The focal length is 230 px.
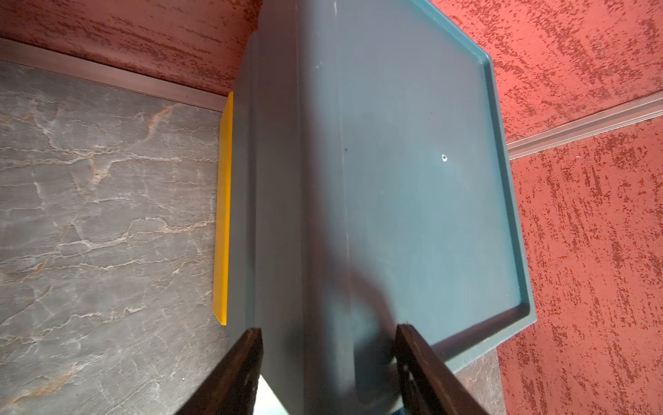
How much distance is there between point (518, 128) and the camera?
50.6cm

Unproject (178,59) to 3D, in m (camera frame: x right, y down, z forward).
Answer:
(-0.166, -0.151, 0.257)

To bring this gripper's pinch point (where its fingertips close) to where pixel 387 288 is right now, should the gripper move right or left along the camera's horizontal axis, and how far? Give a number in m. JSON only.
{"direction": "right", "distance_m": 0.025}

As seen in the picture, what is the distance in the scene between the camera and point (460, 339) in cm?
12.3

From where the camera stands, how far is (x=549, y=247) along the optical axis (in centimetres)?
54.2

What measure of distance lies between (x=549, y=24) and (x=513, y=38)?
3.1 centimetres

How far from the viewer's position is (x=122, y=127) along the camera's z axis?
0.775ft

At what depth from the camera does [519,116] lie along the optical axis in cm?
44.9

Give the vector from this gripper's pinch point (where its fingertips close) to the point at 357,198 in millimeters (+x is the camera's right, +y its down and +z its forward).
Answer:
(12, -53, 3)

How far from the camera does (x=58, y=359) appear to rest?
18.8 centimetres

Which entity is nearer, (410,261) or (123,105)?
(410,261)

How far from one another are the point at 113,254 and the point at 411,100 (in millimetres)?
280

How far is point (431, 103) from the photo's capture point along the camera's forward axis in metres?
0.14

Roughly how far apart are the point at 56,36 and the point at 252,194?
0.27 meters

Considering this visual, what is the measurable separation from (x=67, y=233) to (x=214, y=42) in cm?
21.5

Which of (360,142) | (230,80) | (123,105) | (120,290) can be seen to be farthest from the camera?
(230,80)

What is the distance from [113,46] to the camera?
23.4 centimetres

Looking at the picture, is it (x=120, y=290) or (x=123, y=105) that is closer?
(x=120, y=290)

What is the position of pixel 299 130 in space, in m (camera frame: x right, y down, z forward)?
(-0.011, -0.027, 0.089)

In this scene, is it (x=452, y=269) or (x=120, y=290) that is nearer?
(x=452, y=269)

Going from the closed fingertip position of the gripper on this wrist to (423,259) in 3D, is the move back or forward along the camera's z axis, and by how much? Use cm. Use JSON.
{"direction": "forward", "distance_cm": 2.2}

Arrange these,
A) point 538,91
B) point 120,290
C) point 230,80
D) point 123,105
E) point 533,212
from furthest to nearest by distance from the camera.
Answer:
point 533,212, point 538,91, point 230,80, point 123,105, point 120,290

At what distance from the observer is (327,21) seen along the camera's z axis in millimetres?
99

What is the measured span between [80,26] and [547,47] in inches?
19.63

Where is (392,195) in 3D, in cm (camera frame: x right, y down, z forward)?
(3.0, -0.4, 11.1)

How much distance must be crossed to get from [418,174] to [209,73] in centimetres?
28.1

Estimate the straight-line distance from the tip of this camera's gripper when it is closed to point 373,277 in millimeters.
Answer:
29
